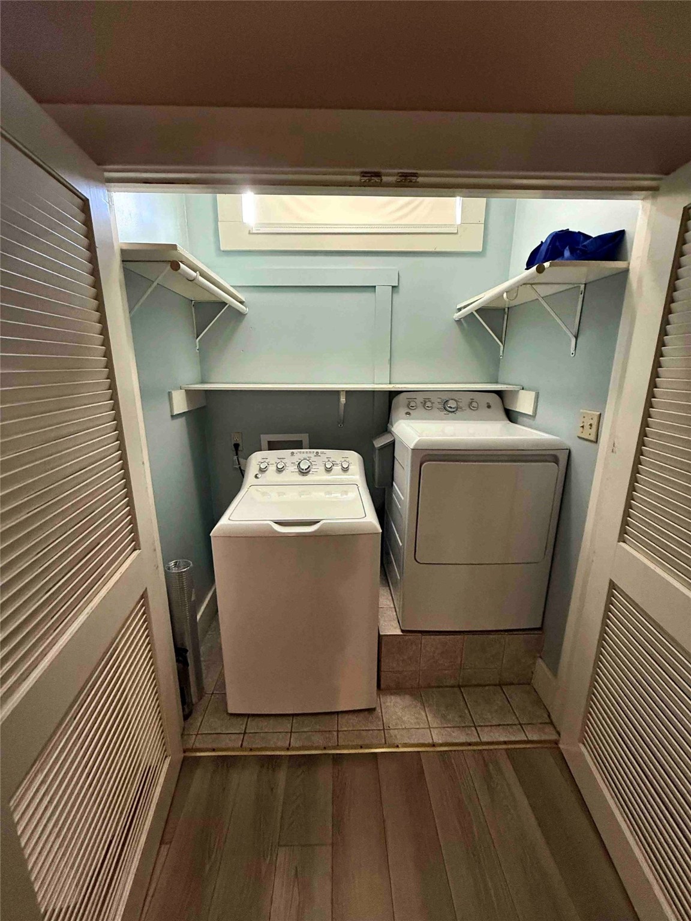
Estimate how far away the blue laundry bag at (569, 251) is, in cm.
137.4
